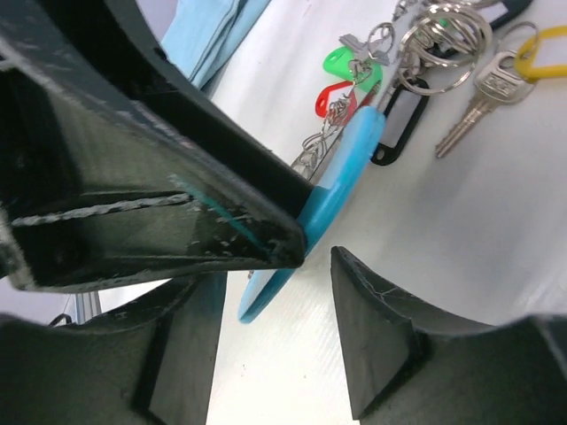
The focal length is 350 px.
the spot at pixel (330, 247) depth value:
20 centimeters
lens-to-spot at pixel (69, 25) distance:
11 centimeters
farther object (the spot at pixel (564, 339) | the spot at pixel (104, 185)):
the spot at pixel (104, 185)
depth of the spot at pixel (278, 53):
30 centimeters
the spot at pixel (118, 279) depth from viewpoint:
10 centimeters
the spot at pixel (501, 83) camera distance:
15 centimeters
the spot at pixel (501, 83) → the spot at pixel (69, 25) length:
17 centimeters
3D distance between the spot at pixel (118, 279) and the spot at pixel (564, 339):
10 centimeters
